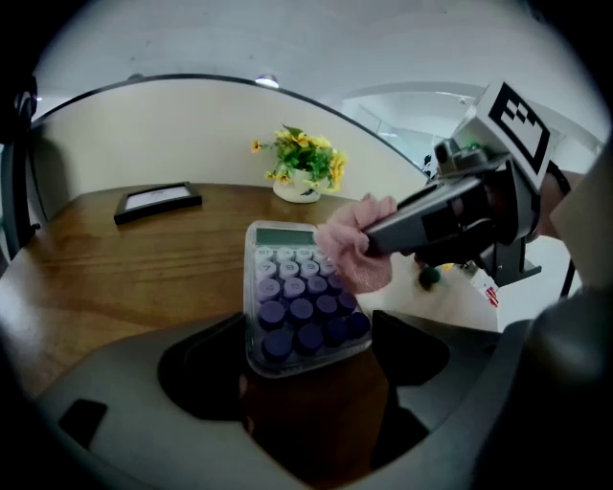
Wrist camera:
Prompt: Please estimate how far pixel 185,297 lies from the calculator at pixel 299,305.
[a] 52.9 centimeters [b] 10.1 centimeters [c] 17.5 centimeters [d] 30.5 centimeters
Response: b

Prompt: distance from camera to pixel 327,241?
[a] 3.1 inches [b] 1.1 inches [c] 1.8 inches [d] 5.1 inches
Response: d

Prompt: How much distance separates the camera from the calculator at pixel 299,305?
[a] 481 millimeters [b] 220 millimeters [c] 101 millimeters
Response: c

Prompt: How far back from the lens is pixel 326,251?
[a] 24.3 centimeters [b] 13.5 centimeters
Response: b

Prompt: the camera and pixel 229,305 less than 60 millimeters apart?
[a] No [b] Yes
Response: a

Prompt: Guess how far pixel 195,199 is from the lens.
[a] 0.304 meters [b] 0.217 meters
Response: b

